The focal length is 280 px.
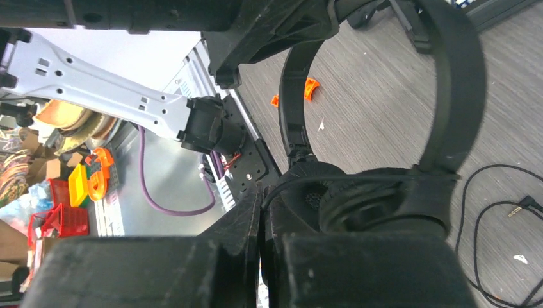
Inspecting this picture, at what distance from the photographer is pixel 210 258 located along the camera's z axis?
41mm

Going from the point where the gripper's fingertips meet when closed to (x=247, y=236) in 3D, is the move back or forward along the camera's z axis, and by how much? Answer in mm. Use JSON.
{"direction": "back", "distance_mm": 69}

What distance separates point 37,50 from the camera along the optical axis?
0.285 metres

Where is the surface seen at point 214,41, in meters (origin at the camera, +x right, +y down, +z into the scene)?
(-0.026, -0.057, 0.135)

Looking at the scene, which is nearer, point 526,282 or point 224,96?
point 526,282

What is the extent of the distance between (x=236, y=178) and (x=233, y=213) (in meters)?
0.414

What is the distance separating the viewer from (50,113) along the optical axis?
30.73 inches

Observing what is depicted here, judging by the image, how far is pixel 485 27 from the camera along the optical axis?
0.327 meters

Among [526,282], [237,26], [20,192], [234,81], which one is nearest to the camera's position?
[237,26]

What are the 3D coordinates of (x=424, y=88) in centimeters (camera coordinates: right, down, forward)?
(20.6, -9.1, 36.2)

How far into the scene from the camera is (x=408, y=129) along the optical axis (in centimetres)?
36.4

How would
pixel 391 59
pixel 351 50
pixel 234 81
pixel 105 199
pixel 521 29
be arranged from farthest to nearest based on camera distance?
pixel 105 199 > pixel 351 50 > pixel 391 59 > pixel 521 29 > pixel 234 81

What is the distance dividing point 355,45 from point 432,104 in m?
0.153

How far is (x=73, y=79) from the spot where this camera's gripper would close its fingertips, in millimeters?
289

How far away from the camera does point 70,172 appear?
289.0cm

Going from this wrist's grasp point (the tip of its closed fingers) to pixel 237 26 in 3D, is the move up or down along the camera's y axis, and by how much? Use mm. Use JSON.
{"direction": "up", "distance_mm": 72}

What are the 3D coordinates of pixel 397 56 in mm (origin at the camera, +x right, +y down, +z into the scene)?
(184, -143, 391)

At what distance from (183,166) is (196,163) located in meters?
0.046

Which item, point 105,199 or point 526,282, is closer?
point 526,282

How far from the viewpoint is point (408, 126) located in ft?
1.196

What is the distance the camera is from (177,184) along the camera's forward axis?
0.629 metres

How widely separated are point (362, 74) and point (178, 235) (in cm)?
47.6

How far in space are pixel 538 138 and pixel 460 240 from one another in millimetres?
133

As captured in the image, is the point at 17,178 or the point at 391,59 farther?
the point at 17,178

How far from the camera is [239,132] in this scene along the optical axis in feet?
1.655

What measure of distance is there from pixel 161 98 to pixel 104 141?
0.561 metres

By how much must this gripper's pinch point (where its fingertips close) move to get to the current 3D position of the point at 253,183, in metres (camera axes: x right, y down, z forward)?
(-0.023, 0.027, 0.335)
